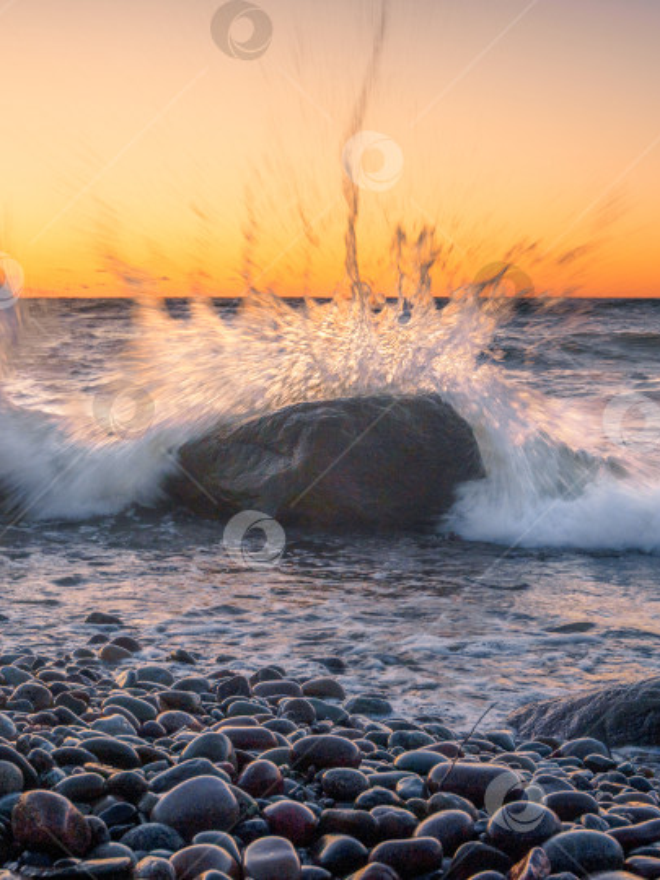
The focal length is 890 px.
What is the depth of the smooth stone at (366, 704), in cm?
314.6
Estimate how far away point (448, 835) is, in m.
2.059
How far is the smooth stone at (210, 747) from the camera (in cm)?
243.8
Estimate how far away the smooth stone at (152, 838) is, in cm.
197.9
